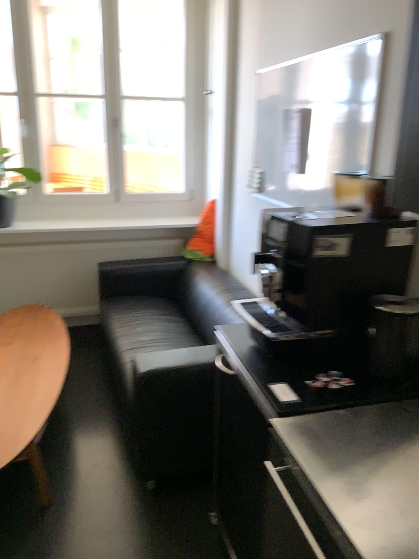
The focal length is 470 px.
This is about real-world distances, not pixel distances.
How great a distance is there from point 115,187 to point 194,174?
655 mm

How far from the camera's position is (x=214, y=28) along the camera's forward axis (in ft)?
11.8

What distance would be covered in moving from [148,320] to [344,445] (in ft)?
6.56

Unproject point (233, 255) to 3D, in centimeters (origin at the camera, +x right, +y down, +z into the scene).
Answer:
(18, -13, 340)

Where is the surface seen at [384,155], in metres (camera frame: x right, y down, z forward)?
(0.53, -0.36, 1.40)

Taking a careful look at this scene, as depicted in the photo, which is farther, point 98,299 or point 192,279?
point 98,299

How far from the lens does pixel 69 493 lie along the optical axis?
211 cm

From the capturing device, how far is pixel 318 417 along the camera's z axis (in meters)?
1.19

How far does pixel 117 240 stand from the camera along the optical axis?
3.78 metres

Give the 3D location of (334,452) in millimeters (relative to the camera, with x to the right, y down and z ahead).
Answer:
(286, 407, 1064)

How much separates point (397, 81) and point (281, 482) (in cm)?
111

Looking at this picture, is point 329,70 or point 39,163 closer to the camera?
point 329,70

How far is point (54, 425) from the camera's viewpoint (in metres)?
2.58

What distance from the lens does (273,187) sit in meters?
2.66

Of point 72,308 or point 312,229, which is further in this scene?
point 72,308

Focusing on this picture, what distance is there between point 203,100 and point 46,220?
157 centimetres

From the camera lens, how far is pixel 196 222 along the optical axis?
3.88 m

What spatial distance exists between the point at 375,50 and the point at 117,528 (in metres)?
2.08

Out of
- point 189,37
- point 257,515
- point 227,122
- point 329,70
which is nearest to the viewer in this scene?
point 257,515

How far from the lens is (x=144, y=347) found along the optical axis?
8.32 feet

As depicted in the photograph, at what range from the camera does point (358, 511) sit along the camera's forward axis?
90 cm

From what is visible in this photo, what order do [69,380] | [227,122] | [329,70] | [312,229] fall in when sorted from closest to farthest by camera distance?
[312,229]
[329,70]
[69,380]
[227,122]

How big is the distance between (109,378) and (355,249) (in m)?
2.22
